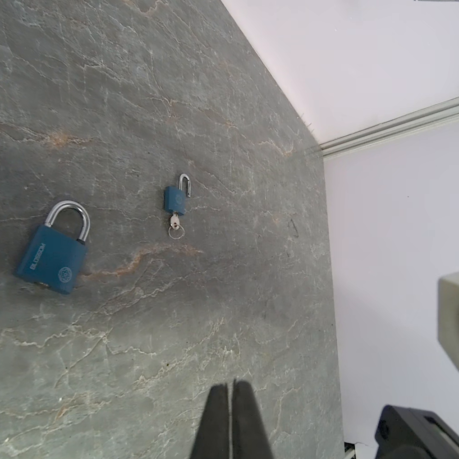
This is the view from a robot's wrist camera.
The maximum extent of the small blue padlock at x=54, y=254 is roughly 6.4 cm.
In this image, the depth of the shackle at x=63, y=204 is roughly 22.7 cm.
